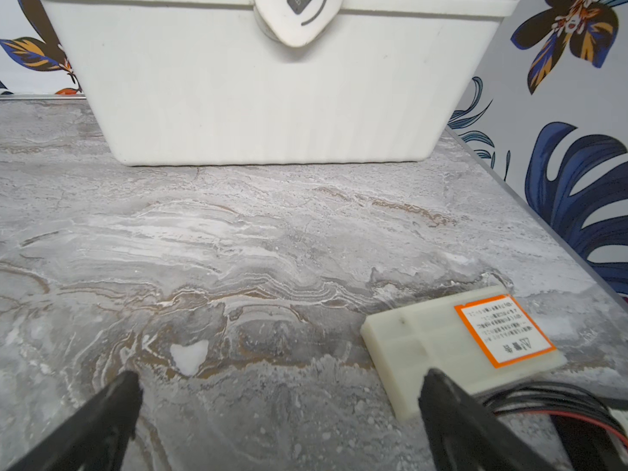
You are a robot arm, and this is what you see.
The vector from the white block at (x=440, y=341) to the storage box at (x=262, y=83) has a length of 200 mm.
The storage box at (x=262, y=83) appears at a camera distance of 212 mm.
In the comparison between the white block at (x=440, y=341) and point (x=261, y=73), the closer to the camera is the white block at (x=440, y=341).
